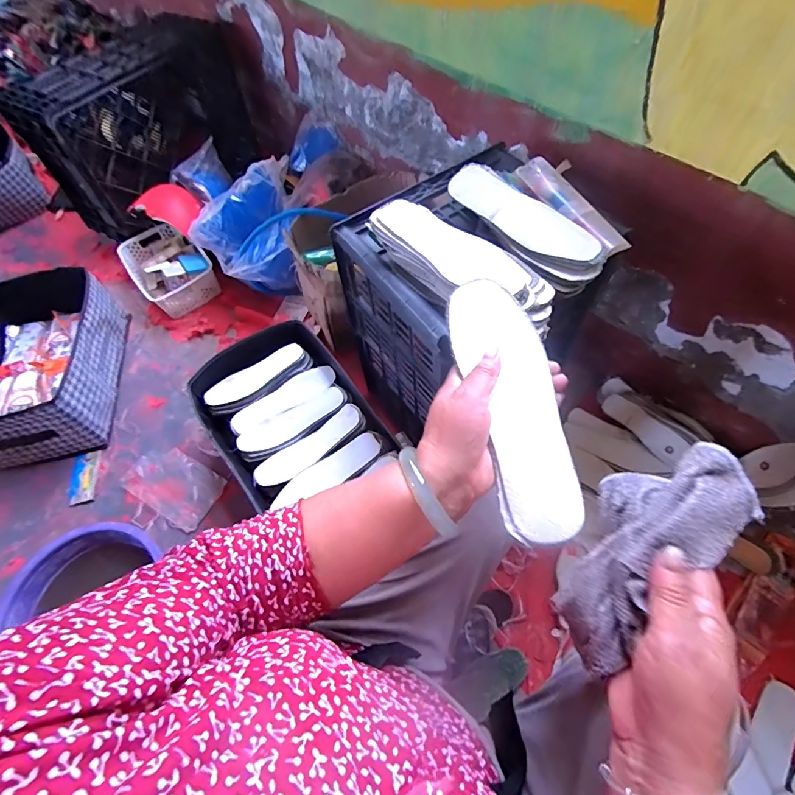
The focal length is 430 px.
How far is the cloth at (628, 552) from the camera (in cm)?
29.5
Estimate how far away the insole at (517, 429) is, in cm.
34.1
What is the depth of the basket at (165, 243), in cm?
124.4
